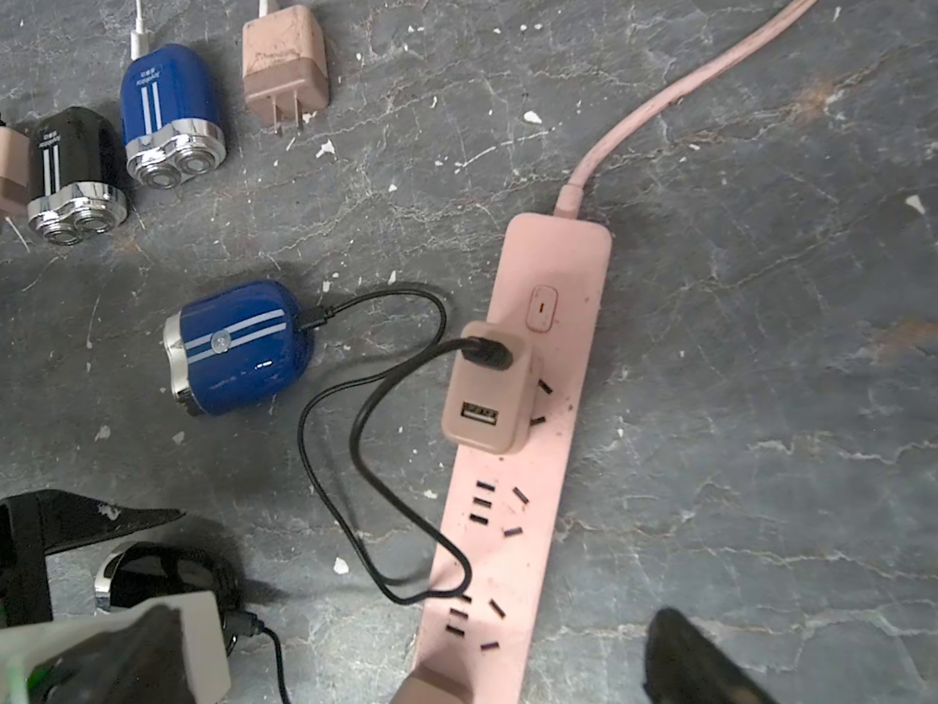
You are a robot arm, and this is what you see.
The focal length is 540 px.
Is my end effector aligned on the pink power strip at pixel x=562, y=255 inside 3.1 cm? Format: JSON
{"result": false}

remaining end effector advance to the pink power strip at pixel x=562, y=255? Use cm. Format: JSON
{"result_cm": 15}

